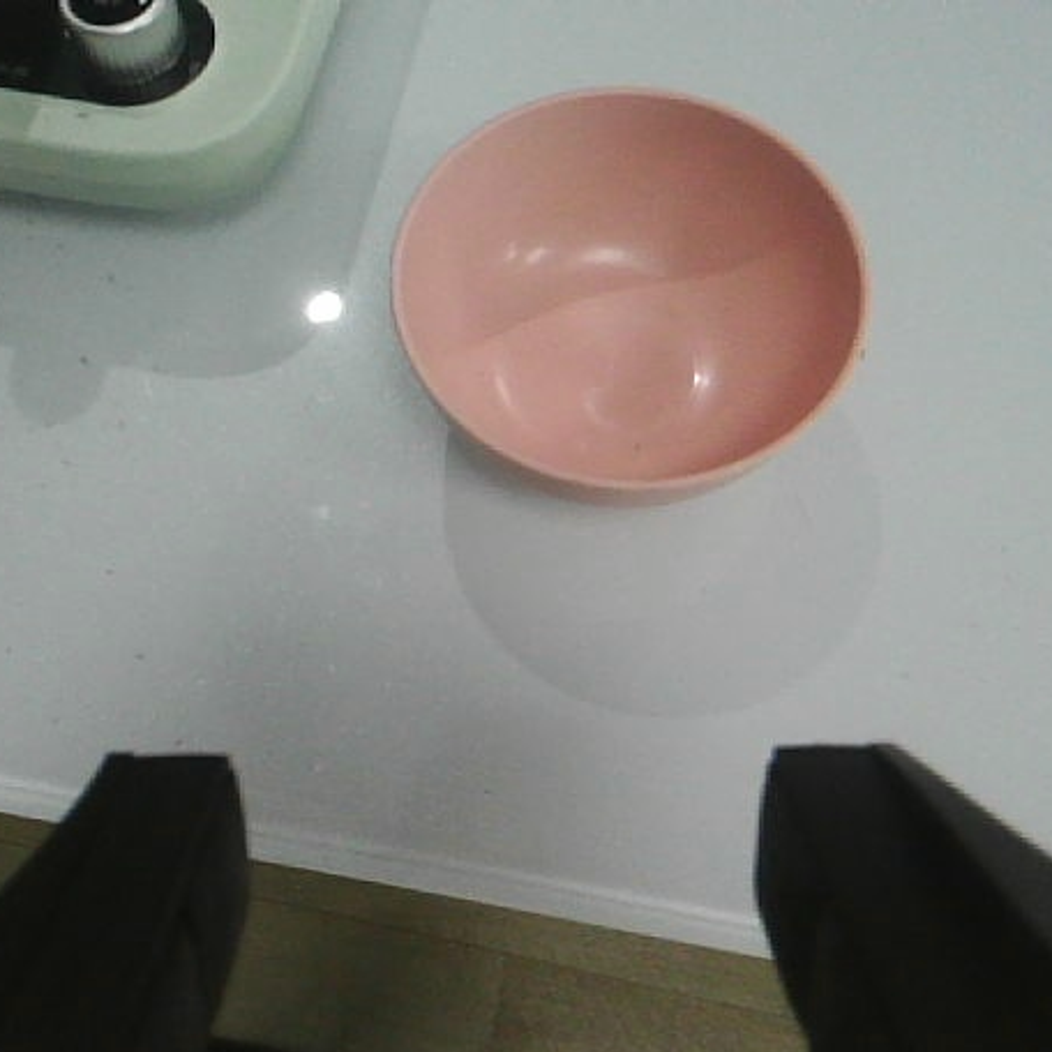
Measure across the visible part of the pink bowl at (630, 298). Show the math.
Actual span ≈ 13.3 cm
Opposite edges: (393, 291), (866, 291)
Span in pixels = 866 - 393 = 473 px
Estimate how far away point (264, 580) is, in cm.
35.2
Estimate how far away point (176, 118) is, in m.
0.344
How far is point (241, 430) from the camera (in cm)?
37.1
